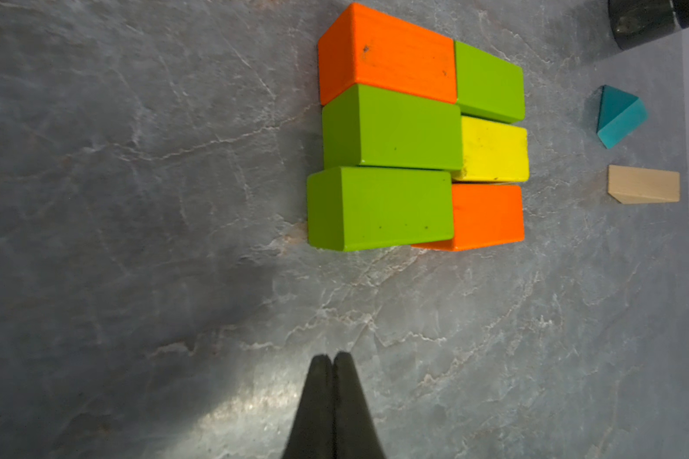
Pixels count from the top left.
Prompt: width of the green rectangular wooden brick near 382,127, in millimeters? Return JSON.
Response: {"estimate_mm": 29}

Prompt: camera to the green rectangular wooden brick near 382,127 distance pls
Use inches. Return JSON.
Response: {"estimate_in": 4.6}

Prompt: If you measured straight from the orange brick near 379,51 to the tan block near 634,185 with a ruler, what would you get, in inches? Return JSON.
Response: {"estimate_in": 13.3}

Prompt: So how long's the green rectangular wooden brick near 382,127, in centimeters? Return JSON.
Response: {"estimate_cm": 6.5}

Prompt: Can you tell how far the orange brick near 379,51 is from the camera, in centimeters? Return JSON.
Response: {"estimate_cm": 11.7}

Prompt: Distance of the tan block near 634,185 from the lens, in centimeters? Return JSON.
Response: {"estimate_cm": 29.1}

